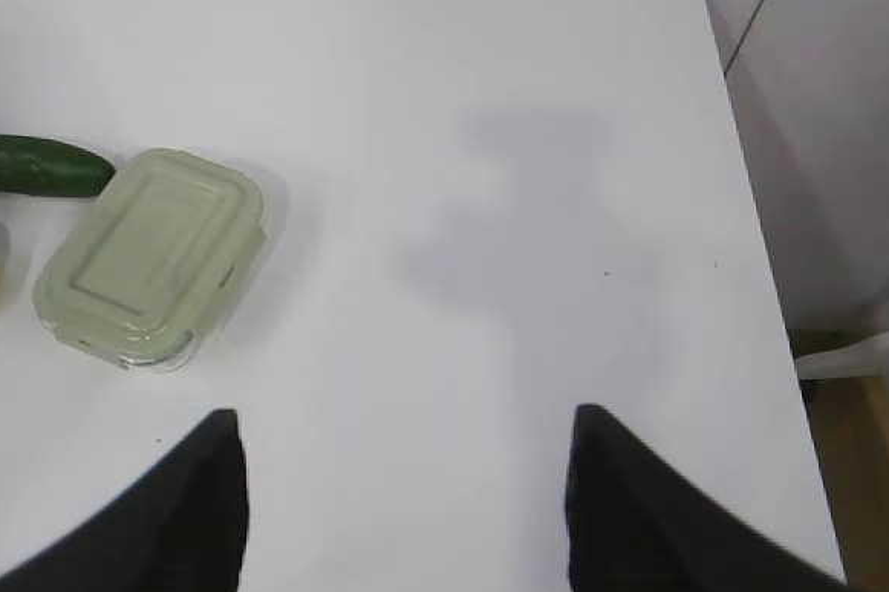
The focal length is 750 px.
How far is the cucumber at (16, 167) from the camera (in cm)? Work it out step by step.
Real size ~ 3.8 cm
Endpoints: (16, 191), (17, 136)
Apparent size = sqrt((17 - 16)**2 + (191 - 136)**2) = 55 px
Distance = focal length * real size / apparent size = 750 * 3.8 / 55 = 51.8 cm
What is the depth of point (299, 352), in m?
0.498
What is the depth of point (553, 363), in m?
0.496
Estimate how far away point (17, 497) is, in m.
0.451
